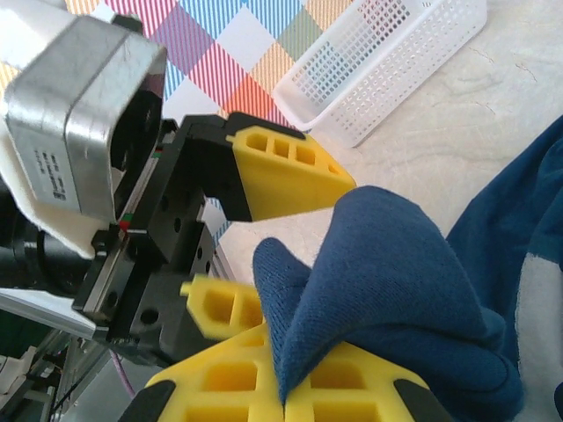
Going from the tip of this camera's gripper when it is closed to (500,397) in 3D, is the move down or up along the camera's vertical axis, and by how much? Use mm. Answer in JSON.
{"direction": "down", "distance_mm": 18}

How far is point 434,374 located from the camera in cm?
9.1

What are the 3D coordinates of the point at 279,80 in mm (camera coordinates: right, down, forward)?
(4, -276, 722)

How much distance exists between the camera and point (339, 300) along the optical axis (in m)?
0.070

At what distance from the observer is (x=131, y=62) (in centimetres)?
8.8

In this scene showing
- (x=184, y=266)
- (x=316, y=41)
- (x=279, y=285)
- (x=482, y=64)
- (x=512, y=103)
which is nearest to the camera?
(x=279, y=285)

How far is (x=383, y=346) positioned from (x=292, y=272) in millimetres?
29

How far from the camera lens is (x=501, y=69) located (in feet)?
1.461

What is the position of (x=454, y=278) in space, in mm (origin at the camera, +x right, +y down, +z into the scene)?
(46, 17, 89)

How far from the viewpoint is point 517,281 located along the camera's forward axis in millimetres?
286

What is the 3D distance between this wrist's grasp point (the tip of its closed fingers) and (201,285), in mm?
37

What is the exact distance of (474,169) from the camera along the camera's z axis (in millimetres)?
393

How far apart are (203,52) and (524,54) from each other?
511 millimetres

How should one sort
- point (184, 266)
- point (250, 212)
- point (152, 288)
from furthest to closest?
point (250, 212) → point (184, 266) → point (152, 288)

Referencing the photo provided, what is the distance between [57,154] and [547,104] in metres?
0.464

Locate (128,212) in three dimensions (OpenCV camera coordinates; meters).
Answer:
(-0.061, 0.000, 0.142)

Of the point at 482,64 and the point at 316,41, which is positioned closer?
the point at 482,64

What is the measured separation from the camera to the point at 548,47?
41.3cm

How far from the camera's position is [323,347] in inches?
2.64

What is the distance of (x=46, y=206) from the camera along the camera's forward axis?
11.1 cm

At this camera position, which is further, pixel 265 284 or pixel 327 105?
pixel 327 105

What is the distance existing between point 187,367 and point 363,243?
0.050 metres

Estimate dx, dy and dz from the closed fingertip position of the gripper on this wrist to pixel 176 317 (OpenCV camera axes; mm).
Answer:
(-35, 0, 23)

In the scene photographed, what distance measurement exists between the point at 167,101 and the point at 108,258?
1.936 ft

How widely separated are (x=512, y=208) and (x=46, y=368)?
1354mm

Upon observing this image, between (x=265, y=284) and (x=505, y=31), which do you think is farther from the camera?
(x=505, y=31)

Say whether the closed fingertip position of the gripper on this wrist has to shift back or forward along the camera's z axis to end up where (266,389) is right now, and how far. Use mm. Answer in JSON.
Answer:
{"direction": "back", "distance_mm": 32}
